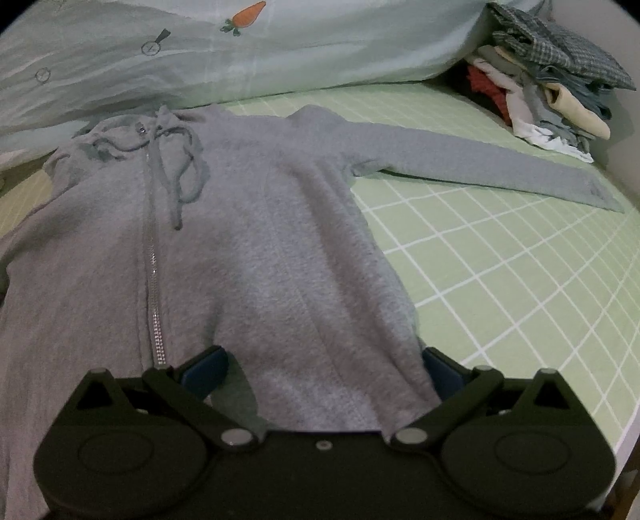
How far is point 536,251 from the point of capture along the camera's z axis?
0.218m

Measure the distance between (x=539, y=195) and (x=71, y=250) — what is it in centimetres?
49.2

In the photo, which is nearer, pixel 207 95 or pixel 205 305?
pixel 205 305

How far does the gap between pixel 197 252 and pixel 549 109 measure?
1.872ft

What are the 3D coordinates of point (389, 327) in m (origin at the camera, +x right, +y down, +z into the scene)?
(0.030, 0.023, 0.138)

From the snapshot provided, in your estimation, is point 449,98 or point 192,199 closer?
point 192,199

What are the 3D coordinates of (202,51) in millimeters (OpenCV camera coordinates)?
(-174, -322, 307)

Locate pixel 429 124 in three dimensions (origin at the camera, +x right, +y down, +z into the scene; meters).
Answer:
(0.155, -0.227, 0.381)

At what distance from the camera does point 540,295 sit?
0.616 feet

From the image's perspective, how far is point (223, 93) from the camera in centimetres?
38.9

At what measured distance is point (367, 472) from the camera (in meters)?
0.046

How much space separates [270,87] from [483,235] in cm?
40.5

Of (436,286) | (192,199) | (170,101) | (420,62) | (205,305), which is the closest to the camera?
(205,305)

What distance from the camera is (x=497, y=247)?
21.8 centimetres

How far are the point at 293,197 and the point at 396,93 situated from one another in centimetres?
41.3

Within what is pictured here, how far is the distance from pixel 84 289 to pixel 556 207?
47.6cm

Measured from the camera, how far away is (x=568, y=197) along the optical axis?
290 mm

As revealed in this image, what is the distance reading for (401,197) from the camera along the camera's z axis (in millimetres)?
252

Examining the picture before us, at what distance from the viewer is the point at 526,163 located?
0.333 m

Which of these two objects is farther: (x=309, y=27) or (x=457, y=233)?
(x=309, y=27)

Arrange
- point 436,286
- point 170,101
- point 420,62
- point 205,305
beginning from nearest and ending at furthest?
point 205,305 < point 436,286 < point 170,101 < point 420,62

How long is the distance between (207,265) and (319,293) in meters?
0.074

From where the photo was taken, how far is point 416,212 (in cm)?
23.8
